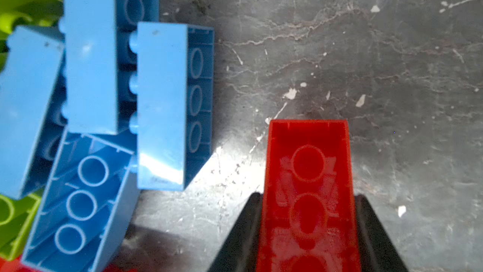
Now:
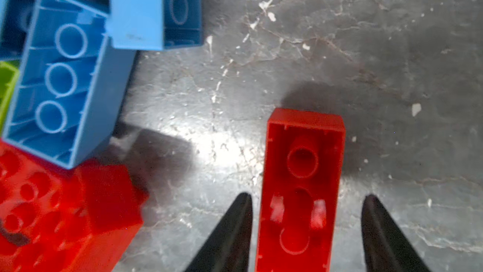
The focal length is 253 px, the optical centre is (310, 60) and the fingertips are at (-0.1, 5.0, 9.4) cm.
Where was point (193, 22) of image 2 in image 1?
[205, 141]
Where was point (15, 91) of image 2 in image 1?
[35, 218]
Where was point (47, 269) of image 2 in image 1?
out of view
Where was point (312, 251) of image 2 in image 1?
out of view
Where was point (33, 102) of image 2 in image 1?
[52, 225]
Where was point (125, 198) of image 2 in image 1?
out of view
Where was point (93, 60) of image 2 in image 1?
[114, 189]
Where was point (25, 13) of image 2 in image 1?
[49, 144]
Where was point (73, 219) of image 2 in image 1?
out of view
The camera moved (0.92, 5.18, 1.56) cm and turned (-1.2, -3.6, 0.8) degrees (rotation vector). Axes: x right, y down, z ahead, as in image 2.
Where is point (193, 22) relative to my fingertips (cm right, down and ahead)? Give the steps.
Match in image 1: (205, 141)
Lens distortion: small, but non-square pixels can throw off triangulation
Estimated depth: about 11.5 cm
Right of the camera = (x - centre x) * depth / focal length = (193 - 310) * 11.5 / 253 = -5.3 cm
Down from the camera = (y - centre y) * depth / focal length = (22 - 60) * 11.5 / 253 = -1.7 cm
Offset = (right, down, depth) - fingertips = (-5.3, -1.7, 11.5) - (-0.1, 5.0, 9.4) = (-5.2, -6.7, 2.1) cm
If I closed now, would that point be between the fingertips? no
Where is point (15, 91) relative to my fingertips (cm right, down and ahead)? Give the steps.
Match in image 1: (35, 218)
Lens distortion: small
With the camera's turn undone = (35, 218) rotated by (1.2, 3.6, -0.8) degrees = (72, 205)
Shift in y = 205 - 91 = 114 px
Pixels from centre = 205 - 60 = 145 px
Depth = (focal length * move down - pixels from centre * move ahead) / shift = (253 * 5.18 - 145 * 1.56) / 114 = (1310.54 - 226.2) / 114 = 1084.34 / 114 = 9.5 cm
Right of the camera = (x - centre x) * depth / focal length = (15 - 310) * 9.5 / 253 = -11.1 cm
Down from the camera = (y - centre y) * depth / focal length = (91 - 60) * 9.5 / 253 = 1.2 cm
Offset = (right, down, depth) - fingertips = (-11.1, 1.2, 9.5) - (-0.1, 5.0, 9.4) = (-11.0, -3.8, 0.1) cm
If I closed now, would that point be between the fingertips? no
